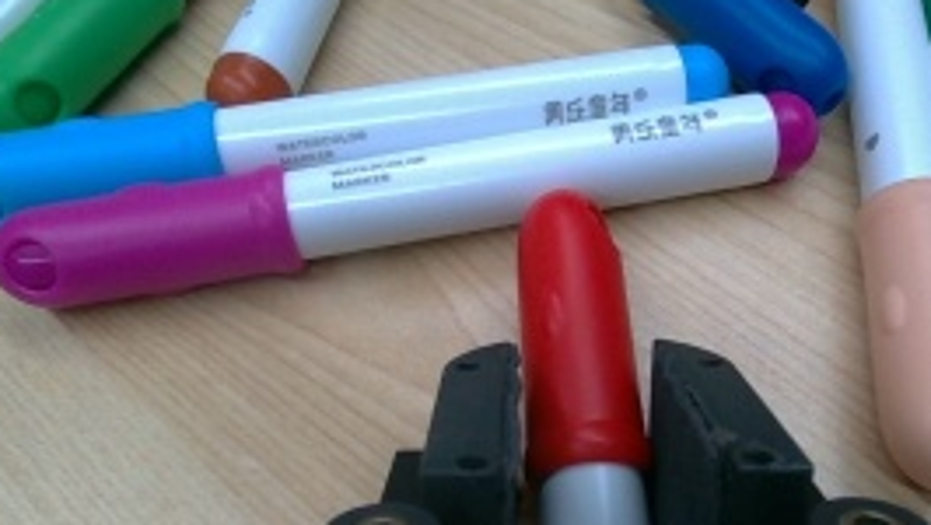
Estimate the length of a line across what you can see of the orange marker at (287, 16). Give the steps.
Physical size ≈ 1.3 cm
Opposite edges: (255, 0), (320, 33)
Size in pixels = √((320 − 255)² + (33 − 0)²) = 73 px
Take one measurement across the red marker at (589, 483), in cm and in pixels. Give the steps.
Physical size ≈ 1.1 cm
Opposite edges: (539, 488), (637, 479)
Size in pixels = √((637 − 539)² + (488 − 479)²) = 98 px
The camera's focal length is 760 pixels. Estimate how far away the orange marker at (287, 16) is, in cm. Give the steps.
Distance from the camera = focal length × physical size ÷ size in pixels = 760 × 1.3 ÷ 73 = 13.5 cm
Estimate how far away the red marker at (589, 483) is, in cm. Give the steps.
Distance from the camera = focal length × physical size ÷ size in pixels = 760 × 1.1 ÷ 98 = 8.5 cm
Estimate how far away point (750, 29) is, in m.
0.138
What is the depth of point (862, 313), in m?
0.126
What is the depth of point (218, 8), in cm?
16.4
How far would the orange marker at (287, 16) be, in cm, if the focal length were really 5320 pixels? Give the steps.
Distance from the camera = focal length × physical size ÷ size in pixels = 5320 × 1.3 ÷ 73 = 94.7 cm
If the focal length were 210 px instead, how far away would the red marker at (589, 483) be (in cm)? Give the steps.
Distance from the camera = focal length × physical size ÷ size in pixels = 210 × 1.1 ÷ 98 = 2.4 cm
